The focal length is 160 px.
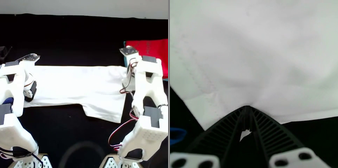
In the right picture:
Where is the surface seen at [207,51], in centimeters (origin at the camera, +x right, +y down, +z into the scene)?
(-3.6, -2.5, 12.4)

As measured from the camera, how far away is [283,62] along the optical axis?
12.8 cm

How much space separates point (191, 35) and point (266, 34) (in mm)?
55

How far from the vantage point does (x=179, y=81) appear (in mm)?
132

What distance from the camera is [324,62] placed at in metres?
0.129

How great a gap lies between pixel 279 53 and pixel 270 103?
0.154 ft

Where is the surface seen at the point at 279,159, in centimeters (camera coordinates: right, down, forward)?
(1.3, 3.8, 8.1)

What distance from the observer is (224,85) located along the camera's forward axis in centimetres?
13.9

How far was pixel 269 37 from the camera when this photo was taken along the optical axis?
119 mm

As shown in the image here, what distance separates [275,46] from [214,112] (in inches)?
3.13

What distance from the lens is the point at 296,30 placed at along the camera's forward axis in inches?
4.66

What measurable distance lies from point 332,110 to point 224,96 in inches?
4.21

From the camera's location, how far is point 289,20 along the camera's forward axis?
11.6 cm

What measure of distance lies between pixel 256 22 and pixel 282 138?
0.082 m

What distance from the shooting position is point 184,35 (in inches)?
4.69

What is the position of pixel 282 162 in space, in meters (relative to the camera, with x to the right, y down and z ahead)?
(0.014, 0.040, 0.081)

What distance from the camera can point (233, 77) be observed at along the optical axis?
13.4 cm
